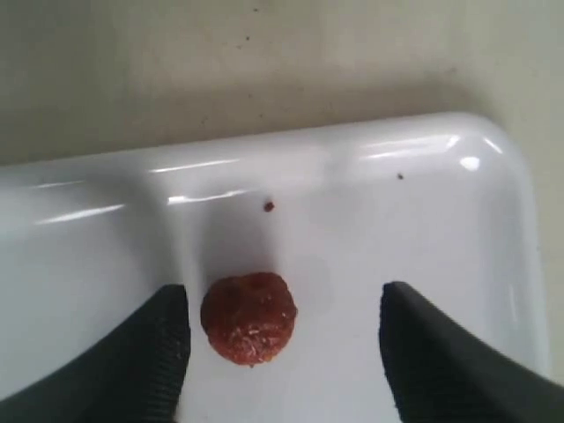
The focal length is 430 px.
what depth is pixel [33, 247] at 0.120m
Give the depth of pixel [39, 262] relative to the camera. 0.120m
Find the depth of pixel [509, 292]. 0.160m
